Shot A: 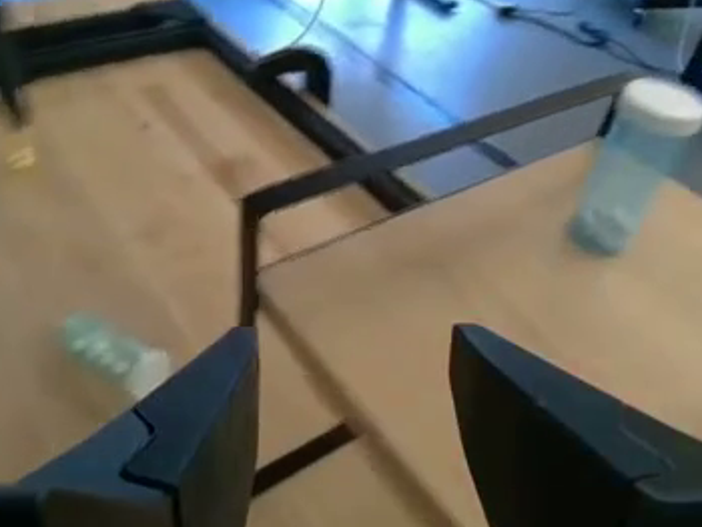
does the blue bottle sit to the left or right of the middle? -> right
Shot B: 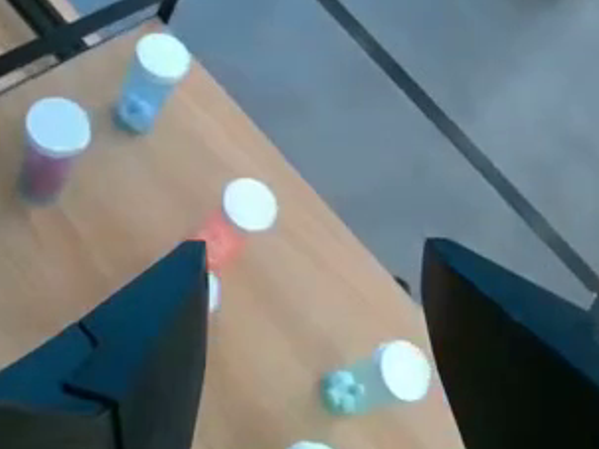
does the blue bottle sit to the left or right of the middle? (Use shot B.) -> left
